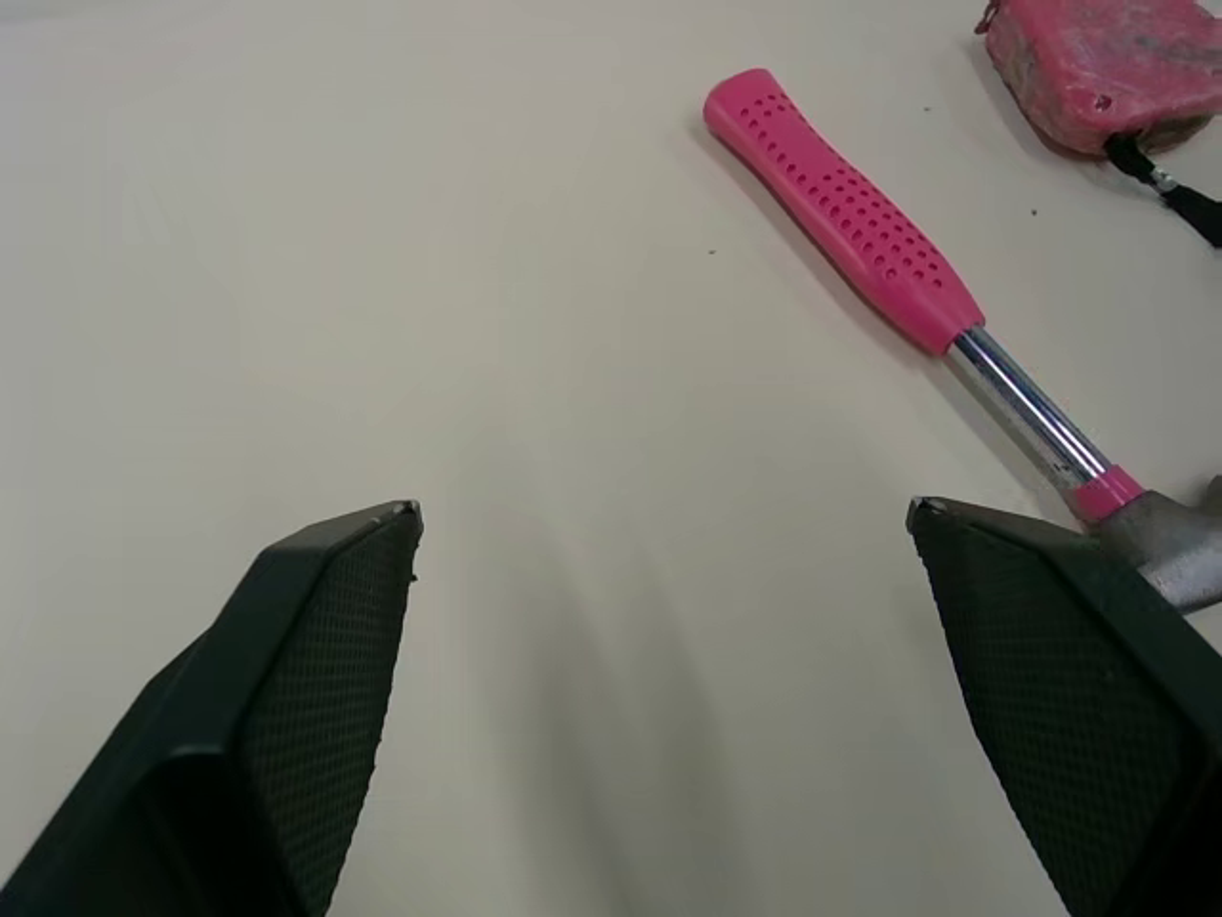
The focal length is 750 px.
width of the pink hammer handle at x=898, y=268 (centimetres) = 2.1
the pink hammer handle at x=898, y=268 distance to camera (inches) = 7.6
